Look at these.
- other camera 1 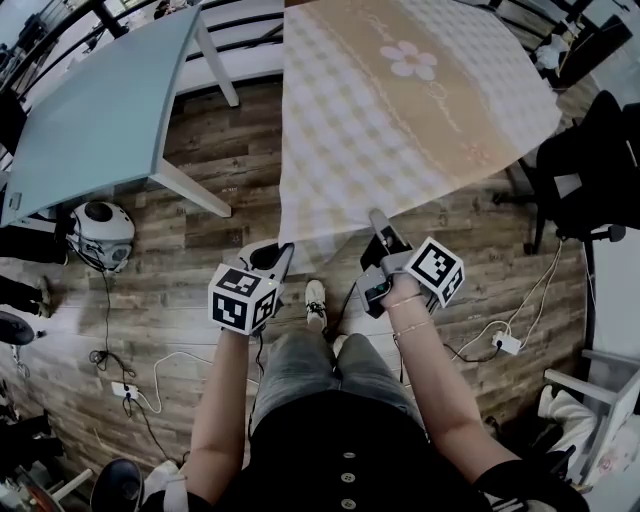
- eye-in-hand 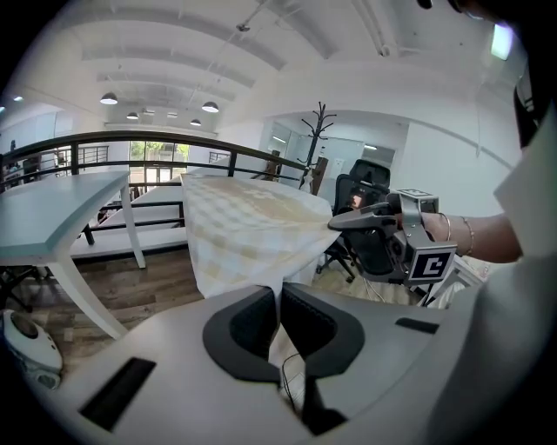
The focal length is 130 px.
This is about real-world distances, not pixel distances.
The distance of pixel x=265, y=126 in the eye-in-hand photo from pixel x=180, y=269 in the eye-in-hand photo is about 414.6 cm.
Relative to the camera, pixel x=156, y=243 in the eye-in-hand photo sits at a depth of 89.0 cm.
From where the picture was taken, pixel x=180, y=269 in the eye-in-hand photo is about 87.0 cm away.
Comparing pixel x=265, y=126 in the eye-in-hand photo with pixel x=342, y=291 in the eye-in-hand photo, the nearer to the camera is pixel x=342, y=291 in the eye-in-hand photo.
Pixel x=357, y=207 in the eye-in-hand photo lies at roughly 101.1 cm from the camera.
